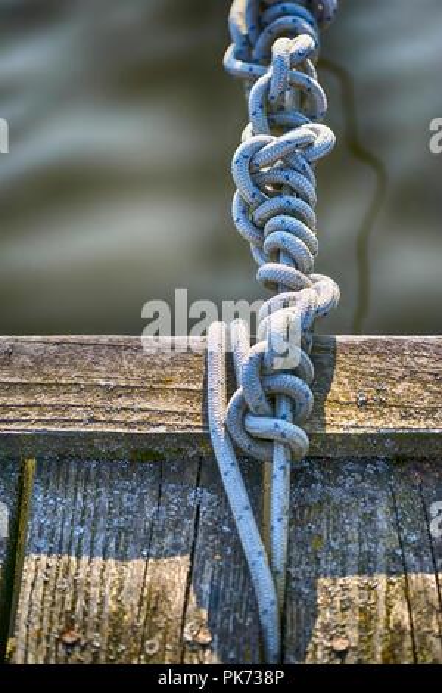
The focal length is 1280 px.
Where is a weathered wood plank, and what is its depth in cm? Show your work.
Position in the image: (133, 568)
Edges: (27, 547), (251, 591)
Apparent span = √((251 − 27)² + (591 − 547)²) = 228 px
True span ≈ 13.5 cm
Distance = focal length × true span ÷ apparent span = 1280 × 13.5 ÷ 228 = 75.8 cm
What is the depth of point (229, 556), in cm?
75.5
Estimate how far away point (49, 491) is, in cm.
79.2
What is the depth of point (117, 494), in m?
0.79
